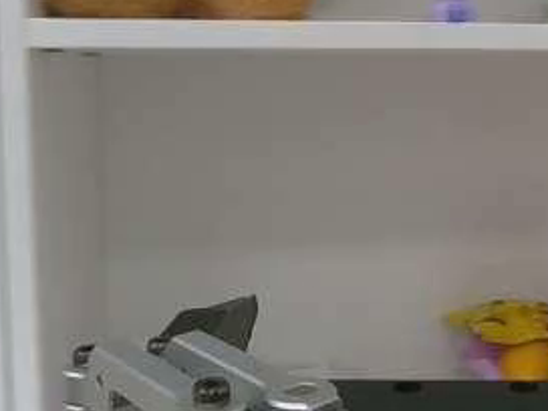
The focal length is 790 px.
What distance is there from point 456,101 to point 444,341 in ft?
0.810

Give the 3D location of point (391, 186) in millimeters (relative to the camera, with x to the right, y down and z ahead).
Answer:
(118, -19, 781)

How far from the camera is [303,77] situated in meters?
0.760

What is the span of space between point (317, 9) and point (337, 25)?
9.43 inches

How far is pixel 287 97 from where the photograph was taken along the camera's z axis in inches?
30.04

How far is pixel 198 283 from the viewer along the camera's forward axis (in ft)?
2.598

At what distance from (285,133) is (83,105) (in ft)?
0.612

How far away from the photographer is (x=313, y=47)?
522mm

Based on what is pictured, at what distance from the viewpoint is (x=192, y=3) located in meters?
0.620

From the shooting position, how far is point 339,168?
776 mm

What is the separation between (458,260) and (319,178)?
166mm

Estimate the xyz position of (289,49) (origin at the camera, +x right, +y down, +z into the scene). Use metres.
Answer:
(0.011, -0.105, 0.528)

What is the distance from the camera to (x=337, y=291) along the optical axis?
79.8cm

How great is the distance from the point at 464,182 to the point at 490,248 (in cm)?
7.5

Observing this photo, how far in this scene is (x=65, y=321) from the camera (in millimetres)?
628

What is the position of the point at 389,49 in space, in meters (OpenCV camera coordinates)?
(0.079, -0.106, 0.524)

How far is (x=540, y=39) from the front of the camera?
20.67 inches

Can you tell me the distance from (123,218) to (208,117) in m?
0.123
